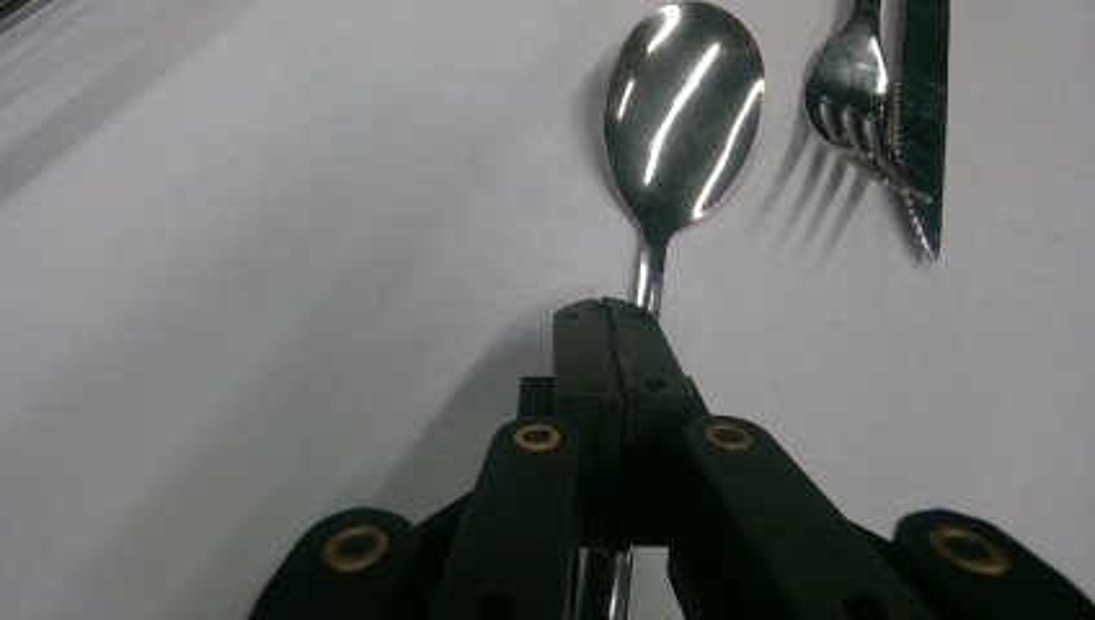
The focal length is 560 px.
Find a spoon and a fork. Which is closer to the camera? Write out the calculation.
Spoon: pixel (685, 83), depth ≈ 12.0 cm
Fork: pixel (845, 94), depth ≈ 14.5 cm
Comparison: 12.0 < 14.5
Closer: spoon
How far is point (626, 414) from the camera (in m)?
0.08
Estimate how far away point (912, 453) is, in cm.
12.0
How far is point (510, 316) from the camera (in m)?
0.12
